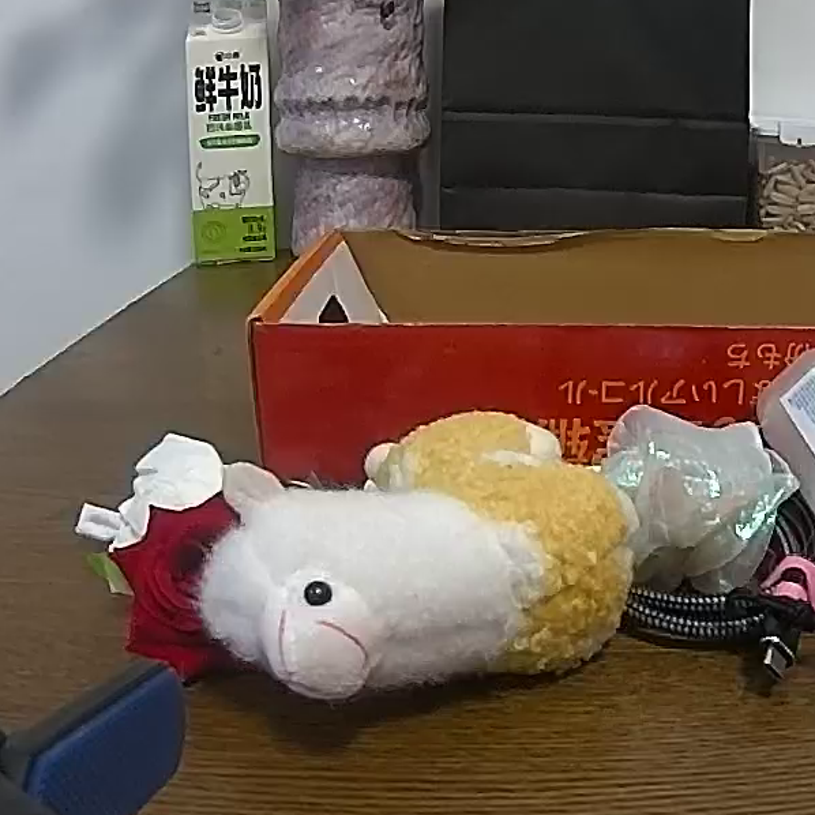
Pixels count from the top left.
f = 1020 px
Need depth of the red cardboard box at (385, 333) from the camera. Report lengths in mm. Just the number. 375
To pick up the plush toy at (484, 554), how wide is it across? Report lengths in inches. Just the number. 4.6
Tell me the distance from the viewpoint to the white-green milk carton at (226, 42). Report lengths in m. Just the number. 0.808
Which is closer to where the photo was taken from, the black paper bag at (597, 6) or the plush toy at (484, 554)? plush toy
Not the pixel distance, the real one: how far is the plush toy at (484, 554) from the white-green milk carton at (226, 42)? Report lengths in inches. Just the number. 27.5
